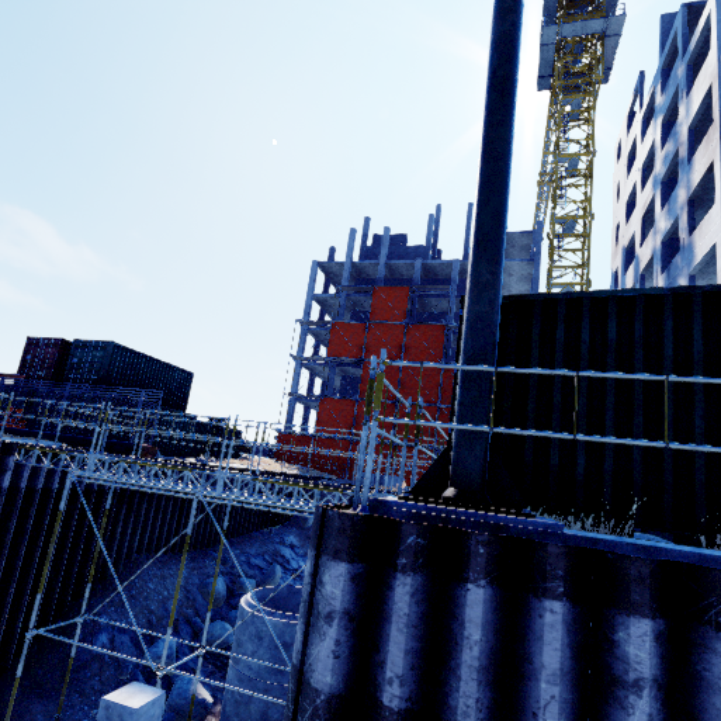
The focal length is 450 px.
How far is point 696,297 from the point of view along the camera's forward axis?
14.7 feet

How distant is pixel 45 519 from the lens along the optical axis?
13.8 metres

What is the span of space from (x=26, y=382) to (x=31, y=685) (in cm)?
1296

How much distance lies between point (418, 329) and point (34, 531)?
35278mm

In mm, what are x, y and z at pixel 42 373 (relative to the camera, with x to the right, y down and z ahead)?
(-15782, 735, 22987)

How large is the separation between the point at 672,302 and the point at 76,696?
17403 mm

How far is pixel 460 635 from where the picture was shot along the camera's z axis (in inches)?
115

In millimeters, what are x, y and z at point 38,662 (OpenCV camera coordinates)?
(-9689, 9161, 13325)

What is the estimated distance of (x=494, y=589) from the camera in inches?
117

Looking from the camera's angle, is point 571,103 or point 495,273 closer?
point 495,273

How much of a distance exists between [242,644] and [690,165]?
2811 cm

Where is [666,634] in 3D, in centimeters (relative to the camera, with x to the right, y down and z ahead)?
(194, 174, 267)

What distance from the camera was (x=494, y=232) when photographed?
446 centimetres

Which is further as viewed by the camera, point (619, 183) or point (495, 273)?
point (619, 183)

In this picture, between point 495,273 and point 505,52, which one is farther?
point 505,52

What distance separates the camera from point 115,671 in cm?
1374

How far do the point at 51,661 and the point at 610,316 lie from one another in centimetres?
1777

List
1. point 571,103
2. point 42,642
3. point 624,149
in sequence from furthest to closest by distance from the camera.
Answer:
point 624,149 → point 571,103 → point 42,642

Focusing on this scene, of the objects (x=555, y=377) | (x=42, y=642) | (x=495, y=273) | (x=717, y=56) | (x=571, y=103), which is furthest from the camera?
(x=571, y=103)

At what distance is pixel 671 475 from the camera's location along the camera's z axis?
412 centimetres

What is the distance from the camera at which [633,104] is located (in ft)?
119

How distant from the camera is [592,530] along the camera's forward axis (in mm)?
4275

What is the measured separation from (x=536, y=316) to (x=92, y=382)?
886 inches
